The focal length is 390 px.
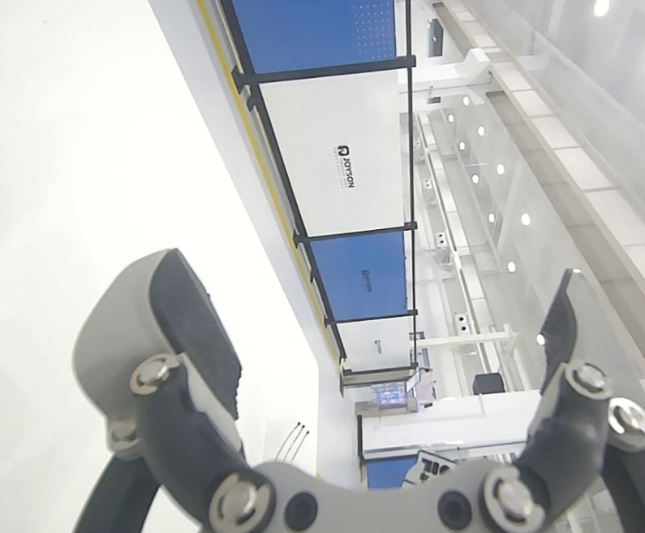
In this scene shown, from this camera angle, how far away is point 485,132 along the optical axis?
5.472m

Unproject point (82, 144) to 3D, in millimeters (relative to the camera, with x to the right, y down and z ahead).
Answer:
(-170, -89, 288)

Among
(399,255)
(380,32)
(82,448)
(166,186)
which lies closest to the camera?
(82,448)

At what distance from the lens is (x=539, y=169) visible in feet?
14.073

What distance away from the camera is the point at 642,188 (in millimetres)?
3150

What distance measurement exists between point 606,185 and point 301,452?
164.75 inches

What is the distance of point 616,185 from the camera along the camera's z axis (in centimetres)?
337.1

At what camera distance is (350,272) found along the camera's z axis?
3.014 m

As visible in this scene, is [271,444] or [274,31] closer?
[271,444]

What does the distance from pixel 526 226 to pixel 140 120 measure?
531.7cm

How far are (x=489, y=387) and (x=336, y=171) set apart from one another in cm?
361.9

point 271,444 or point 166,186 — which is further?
point 271,444

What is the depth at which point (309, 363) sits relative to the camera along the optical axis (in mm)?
890

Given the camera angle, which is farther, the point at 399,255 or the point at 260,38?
the point at 399,255

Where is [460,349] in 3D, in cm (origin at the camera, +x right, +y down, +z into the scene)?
(212.5, 127.9, 544.2)

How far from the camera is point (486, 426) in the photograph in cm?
395.4

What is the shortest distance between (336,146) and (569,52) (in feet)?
12.443

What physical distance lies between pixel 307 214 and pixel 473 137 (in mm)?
4698

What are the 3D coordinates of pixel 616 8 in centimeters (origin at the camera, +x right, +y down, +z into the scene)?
(290.7, -257.8, 311.3)

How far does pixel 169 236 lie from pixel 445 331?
217.61 inches

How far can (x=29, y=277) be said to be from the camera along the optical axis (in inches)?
9.61

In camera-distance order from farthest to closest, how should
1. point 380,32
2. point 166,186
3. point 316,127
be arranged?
point 316,127, point 380,32, point 166,186

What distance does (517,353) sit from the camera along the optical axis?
204.49 inches
